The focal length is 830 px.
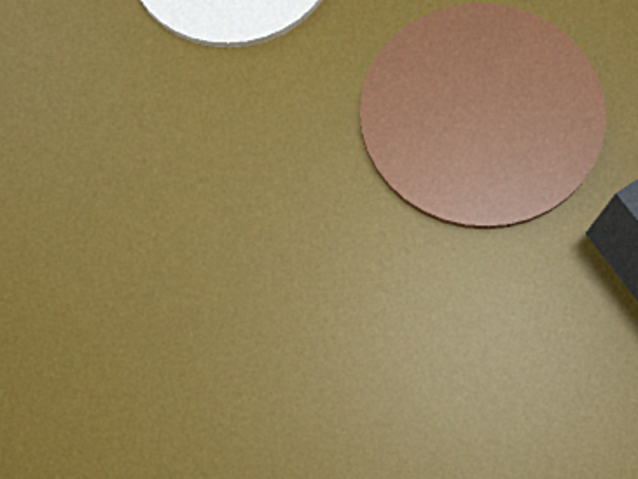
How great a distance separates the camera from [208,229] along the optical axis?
319 mm

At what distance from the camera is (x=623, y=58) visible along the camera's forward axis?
1.080 ft

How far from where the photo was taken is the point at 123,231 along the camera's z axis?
321 millimetres

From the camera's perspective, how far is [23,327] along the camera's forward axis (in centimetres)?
31.2

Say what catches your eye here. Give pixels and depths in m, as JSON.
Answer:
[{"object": "coaster", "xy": [483, 116], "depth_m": 0.321}]

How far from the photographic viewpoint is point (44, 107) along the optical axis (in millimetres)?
339
